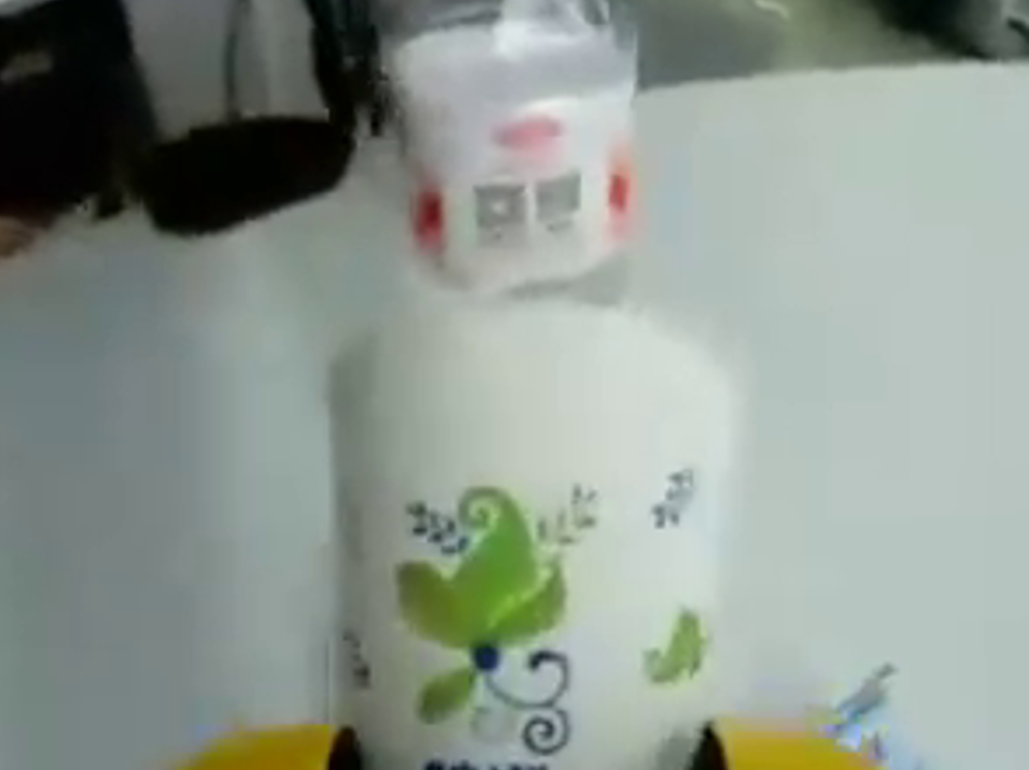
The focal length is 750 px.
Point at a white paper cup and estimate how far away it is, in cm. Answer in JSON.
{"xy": [533, 449], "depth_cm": 9.5}
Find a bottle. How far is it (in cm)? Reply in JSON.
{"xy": [512, 47], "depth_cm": 13.8}
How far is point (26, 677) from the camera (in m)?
0.168
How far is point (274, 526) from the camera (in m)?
0.205
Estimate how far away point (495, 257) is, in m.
0.169
